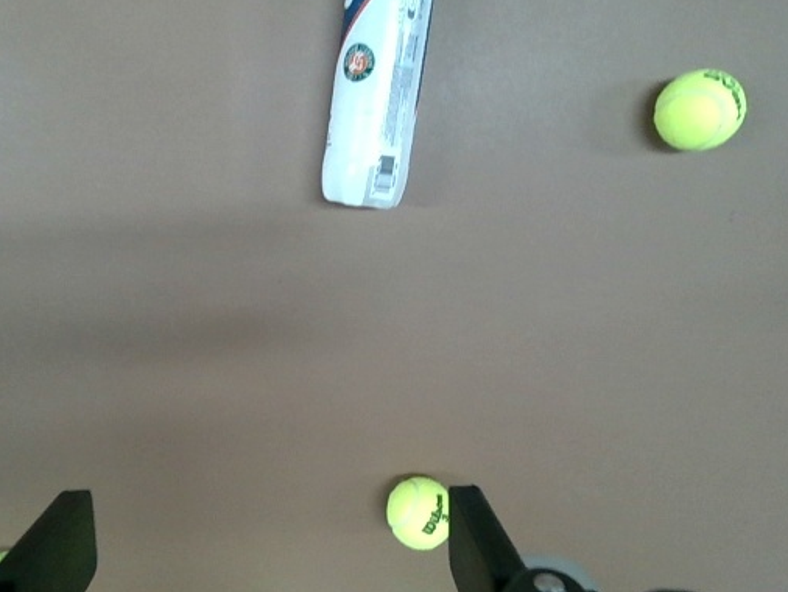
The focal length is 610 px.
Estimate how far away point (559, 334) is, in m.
0.597
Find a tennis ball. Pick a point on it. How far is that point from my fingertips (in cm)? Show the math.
Where the fingertips would meet: at (272, 496), depth: about 16.4 cm
Tennis ball: at (701, 106), depth: about 49.2 cm
Forward = object depth - fingertip depth = 49.2 - 16.4 = 32.8 cm
Right of the fingertips: about 33.2 cm
Down from the fingertips: about -20.0 cm
Distance = sqrt(forward^2 + right^2 + down^2) = sqrt(32.8^2 + 33.2^2 + (-20.0)^2) = 50.8 cm
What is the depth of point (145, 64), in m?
0.560
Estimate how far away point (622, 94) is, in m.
0.544
